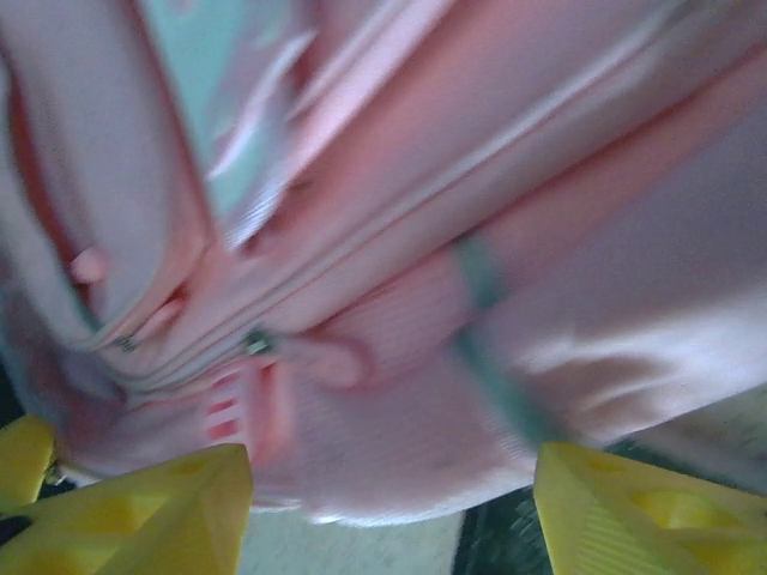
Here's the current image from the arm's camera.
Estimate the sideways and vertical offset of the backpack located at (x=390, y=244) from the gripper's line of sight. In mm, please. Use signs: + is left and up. [0, 28]
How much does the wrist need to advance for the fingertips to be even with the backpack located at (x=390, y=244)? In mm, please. 51
